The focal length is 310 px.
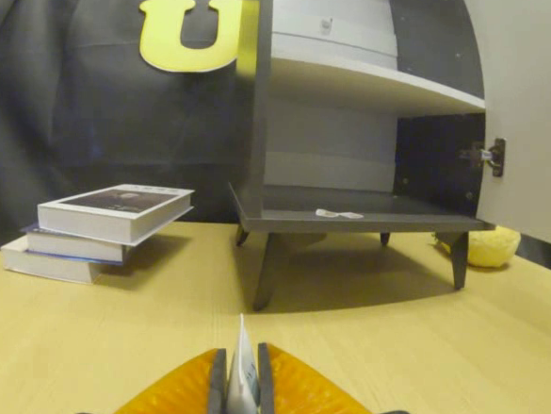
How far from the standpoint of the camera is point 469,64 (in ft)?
1.280

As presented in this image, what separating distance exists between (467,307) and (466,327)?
0.221 ft

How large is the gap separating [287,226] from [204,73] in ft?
1.951

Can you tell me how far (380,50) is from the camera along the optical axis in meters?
0.594

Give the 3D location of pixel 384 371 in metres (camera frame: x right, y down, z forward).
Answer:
(0.117, 0.188, 0.251)

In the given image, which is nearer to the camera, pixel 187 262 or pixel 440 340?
pixel 440 340

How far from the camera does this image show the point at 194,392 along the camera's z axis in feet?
0.287

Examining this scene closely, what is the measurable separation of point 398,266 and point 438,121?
0.323m

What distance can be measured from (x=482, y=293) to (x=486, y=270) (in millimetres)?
146

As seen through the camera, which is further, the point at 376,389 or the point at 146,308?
the point at 146,308

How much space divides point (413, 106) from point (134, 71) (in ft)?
2.203

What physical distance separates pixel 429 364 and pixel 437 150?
41.8cm

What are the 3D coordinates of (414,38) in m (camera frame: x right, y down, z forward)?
(0.329, -0.426, 0.526)

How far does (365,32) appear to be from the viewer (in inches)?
22.86

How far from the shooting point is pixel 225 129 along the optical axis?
0.740 meters

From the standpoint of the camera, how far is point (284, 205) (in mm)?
397

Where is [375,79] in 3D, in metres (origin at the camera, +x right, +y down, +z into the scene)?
(0.132, -0.183, 0.340)

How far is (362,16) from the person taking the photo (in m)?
0.573

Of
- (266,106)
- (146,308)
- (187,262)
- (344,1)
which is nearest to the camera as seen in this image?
(266,106)

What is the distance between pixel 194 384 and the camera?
0.094 m

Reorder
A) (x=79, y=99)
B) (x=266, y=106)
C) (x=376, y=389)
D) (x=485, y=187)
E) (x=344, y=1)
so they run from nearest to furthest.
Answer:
(x=376, y=389), (x=266, y=106), (x=485, y=187), (x=344, y=1), (x=79, y=99)

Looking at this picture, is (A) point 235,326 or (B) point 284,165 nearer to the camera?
(A) point 235,326

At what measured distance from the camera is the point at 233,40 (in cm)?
69.6
